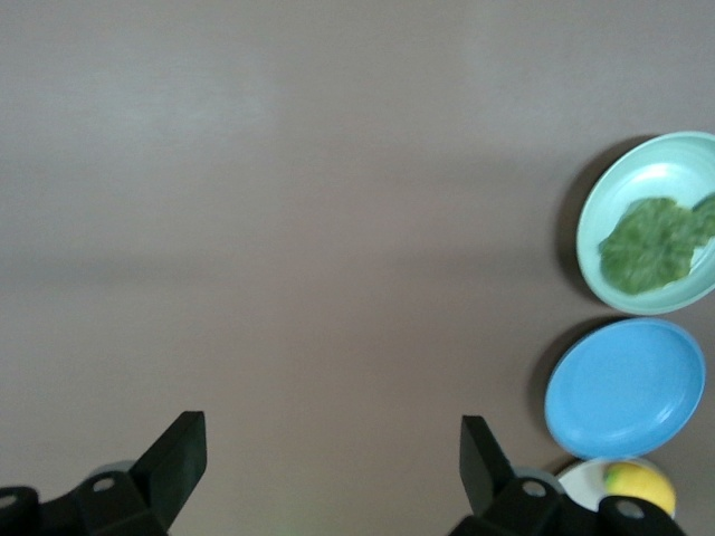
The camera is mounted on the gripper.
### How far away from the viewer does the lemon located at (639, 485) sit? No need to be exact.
55 centimetres

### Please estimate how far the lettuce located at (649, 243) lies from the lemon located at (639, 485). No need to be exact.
31 centimetres

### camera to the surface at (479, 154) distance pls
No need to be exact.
46 centimetres

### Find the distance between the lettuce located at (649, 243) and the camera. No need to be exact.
48 centimetres

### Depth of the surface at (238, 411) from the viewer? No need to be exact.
54 centimetres

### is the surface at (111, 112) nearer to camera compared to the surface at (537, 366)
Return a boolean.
True

